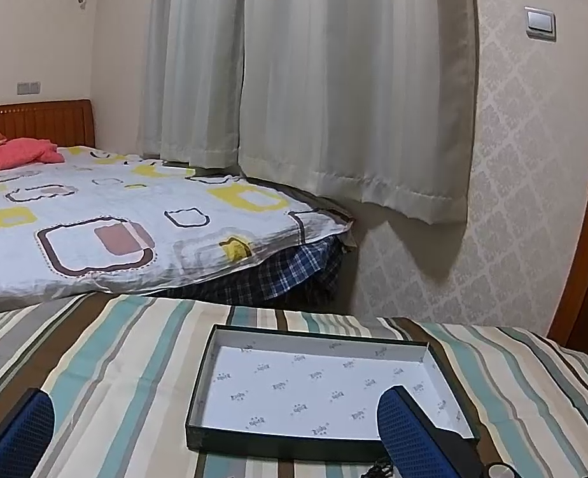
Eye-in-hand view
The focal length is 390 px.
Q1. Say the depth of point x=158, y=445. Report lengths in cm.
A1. about 34.8 cm

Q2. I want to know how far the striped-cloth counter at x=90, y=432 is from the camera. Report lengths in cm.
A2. about 33.9 cm

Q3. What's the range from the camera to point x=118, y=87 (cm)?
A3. about 230.2 cm

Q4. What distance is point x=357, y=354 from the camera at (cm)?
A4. about 56.5 cm

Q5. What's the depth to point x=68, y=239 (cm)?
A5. about 77.9 cm

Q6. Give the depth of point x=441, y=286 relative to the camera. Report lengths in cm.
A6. about 113.3 cm

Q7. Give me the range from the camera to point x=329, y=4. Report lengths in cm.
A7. about 106.0 cm

